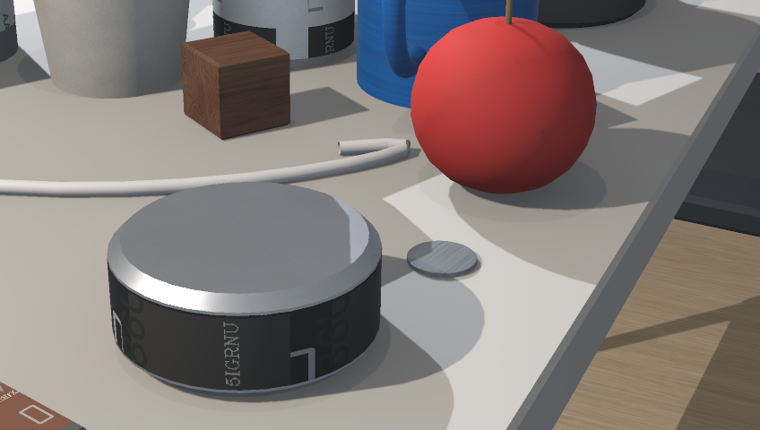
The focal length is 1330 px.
<question>which is deeper the can at (245, 288) or the coin at (442, 259)
A) the coin
B) the can</question>
<answer>A) the coin</answer>
<question>depth of the spot at (385, 293)
A) 45.3 centimetres
B) 25.1 centimetres</question>
<answer>A) 45.3 centimetres</answer>
<question>Order the spot at (72, 80) and the spot at (69, 294) by distance to the camera: which is closest?
A) the spot at (72, 80)
B) the spot at (69, 294)</question>
<answer>B) the spot at (69, 294)</answer>
<question>For this image, is the spot at (658, 39) less than 200 centimetres away from the camera?
A) Yes
B) No</question>
<answer>A) Yes</answer>
<question>Depth reading at the spot at (556, 76)?
A) 5.6 centimetres
B) 49.1 centimetres
C) 23.8 centimetres
D) 11.6 centimetres</question>
<answer>B) 49.1 centimetres</answer>
<question>For the log: distance between the coin at (442, 259) and the spot at (283, 94)?
A) 14.2 centimetres
B) 23.8 centimetres
C) 39.9 centimetres
D) 8.5 centimetres</question>
<answer>A) 14.2 centimetres</answer>
<question>Give the depth of the cube at (236, 84) relative to the camera.
A) 32.4 centimetres
B) 56.3 centimetres</question>
<answer>B) 56.3 centimetres</answer>
